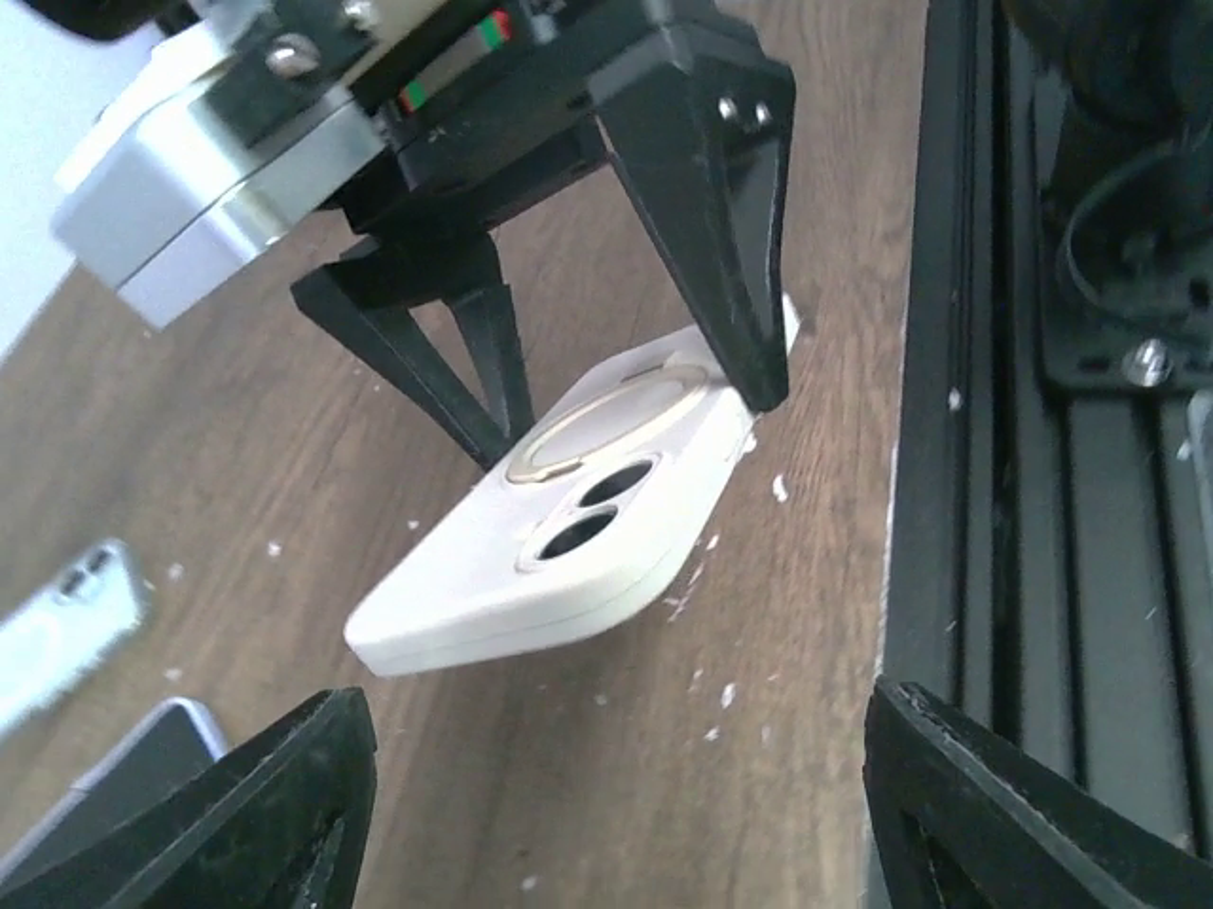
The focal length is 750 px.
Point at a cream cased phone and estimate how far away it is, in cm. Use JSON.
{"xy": [582, 525], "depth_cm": 13.0}
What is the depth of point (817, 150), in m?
0.423
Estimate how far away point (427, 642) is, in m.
0.133
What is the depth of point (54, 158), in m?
0.644
